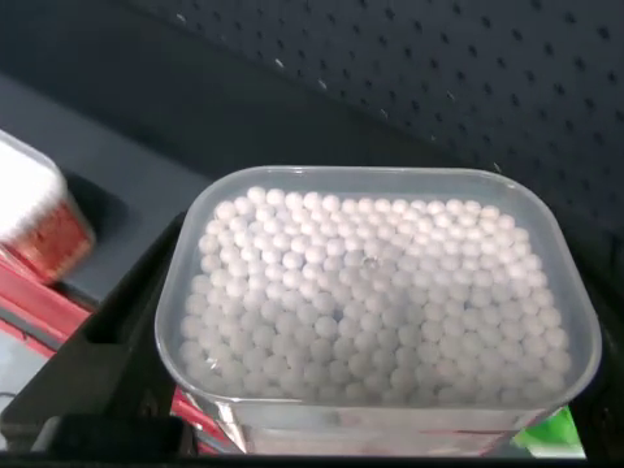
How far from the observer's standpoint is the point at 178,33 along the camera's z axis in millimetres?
498

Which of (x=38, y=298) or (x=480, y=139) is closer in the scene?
(x=38, y=298)

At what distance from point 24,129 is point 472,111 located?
1.348ft

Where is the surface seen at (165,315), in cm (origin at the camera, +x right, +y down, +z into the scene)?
(-2.7, 1.5, 8.1)

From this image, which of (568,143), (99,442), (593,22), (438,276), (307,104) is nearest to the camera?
(99,442)

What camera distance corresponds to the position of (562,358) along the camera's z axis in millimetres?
79

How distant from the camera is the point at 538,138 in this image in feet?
1.241

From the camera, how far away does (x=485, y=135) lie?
0.403 meters

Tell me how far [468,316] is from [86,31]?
54.6 centimetres

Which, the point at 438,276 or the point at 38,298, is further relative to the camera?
the point at 38,298

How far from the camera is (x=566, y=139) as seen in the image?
1.204ft

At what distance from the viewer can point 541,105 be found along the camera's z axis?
1.170 ft

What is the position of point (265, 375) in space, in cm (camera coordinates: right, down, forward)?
(-0.8, 2.5, 7.7)

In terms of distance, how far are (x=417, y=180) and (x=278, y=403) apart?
0.058m

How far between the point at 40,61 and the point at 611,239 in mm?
598

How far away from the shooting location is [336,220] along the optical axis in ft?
0.317

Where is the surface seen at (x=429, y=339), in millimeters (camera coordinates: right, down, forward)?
(22, 20, 81)

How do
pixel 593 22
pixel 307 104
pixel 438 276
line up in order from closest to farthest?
pixel 438 276 → pixel 593 22 → pixel 307 104

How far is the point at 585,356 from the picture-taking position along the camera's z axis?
0.253 ft

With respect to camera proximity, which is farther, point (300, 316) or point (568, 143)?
point (568, 143)

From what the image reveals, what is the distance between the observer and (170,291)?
0.276 feet

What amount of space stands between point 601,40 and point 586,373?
318 millimetres

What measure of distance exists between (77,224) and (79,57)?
0.248m
